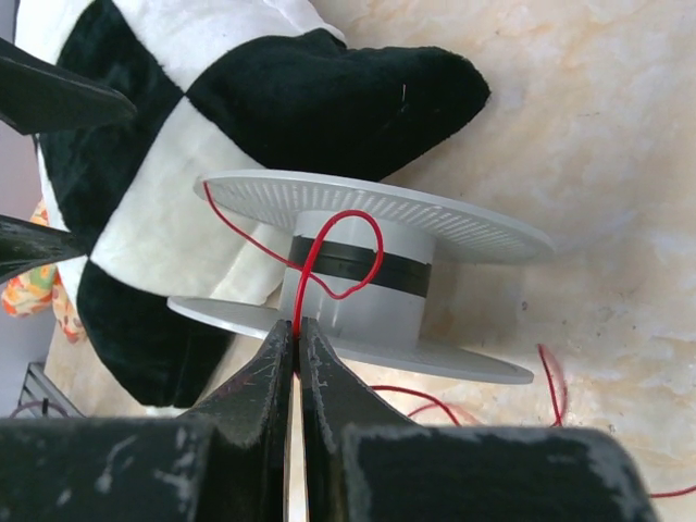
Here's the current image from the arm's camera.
[INFO] the spot at pixel (176, 252) depth from viewpoint: 13.9 inches.
[INFO] farther one between the spot at pixel (643, 187) and the spot at pixel (536, 24): The spot at pixel (536, 24).
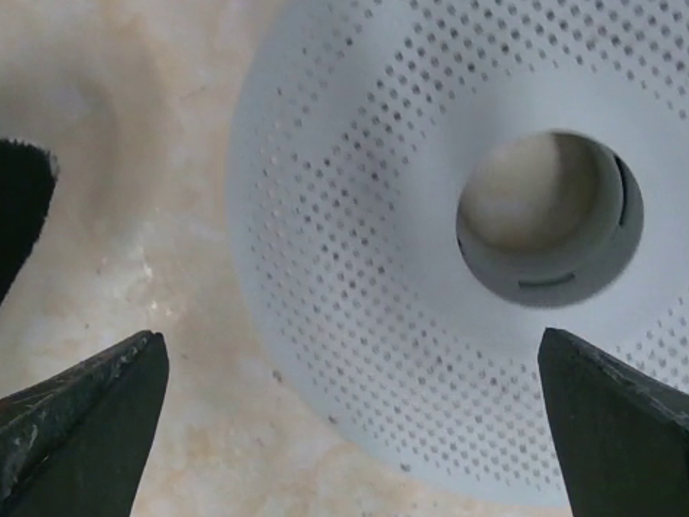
[INFO] the spot at pixel (525, 93) depth from viewpoint: 6.9 inches.
[INFO] farther one between the spot at pixel (136, 201) and the spot at pixel (332, 328): The spot at pixel (136, 201).
